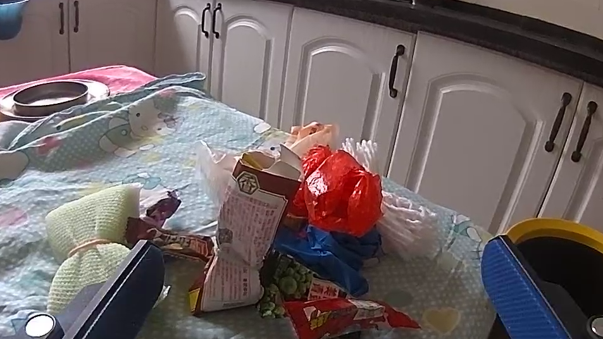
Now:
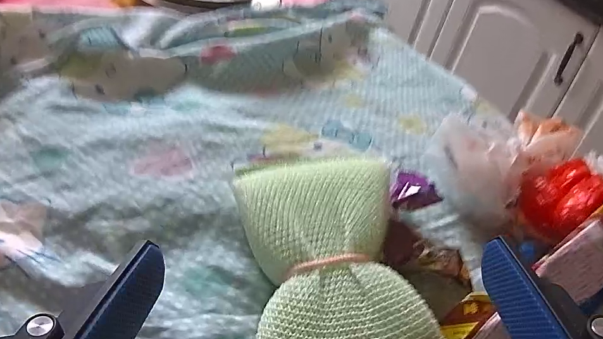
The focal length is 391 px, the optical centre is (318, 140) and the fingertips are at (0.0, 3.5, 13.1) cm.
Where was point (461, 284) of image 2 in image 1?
[206, 260]
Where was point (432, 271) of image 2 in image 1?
[174, 251]
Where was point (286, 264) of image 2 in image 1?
[65, 253]
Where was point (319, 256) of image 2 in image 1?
[80, 244]
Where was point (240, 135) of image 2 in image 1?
[61, 194]
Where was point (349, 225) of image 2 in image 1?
[97, 224]
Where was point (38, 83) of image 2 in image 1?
out of view
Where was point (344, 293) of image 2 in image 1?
[91, 262]
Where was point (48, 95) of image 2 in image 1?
out of view
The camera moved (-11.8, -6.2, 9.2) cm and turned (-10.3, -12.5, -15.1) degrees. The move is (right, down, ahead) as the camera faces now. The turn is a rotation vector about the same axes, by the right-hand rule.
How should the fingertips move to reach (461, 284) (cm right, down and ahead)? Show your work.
Match in image 1: (206, 260)
Lens distortion: too large to triangulate
Estimated depth: about 20.8 cm
Right of the camera: about 8.5 cm
Down from the camera: about 8.5 cm
From the fingertips = (right, down, depth) - fingertips = (8.5, 8.5, 20.8) - (0.0, 3.5, 13.1) = (8.5, 5.0, 7.7) cm
Is that point where the fingertips would close? no
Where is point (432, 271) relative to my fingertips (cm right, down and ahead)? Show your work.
Match in image 1: (174, 251)
Lens distortion: too large to triangulate
Estimated depth: about 19.5 cm
Right of the camera: about 6.1 cm
Down from the camera: about 7.1 cm
From the fingertips = (right, down, depth) - fingertips = (6.1, 7.1, 19.5) - (0.0, 3.5, 13.1) = (6.1, 3.6, 6.4) cm
Is that point where the fingertips would close? no
